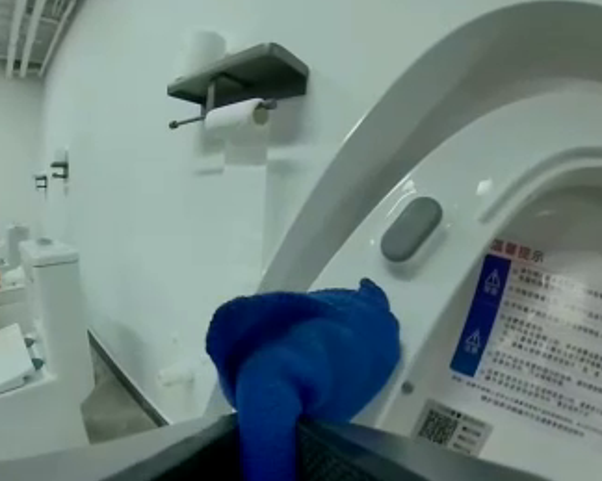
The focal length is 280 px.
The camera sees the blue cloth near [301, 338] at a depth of 10 centimetres.
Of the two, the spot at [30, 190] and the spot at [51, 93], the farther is the spot at [30, 190].
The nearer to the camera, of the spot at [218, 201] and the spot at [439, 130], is the spot at [439, 130].
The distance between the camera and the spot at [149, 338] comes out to 82 centimetres.
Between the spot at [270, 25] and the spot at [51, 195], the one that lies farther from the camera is the spot at [51, 195].
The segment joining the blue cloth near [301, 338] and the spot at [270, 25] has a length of 60 centimetres.
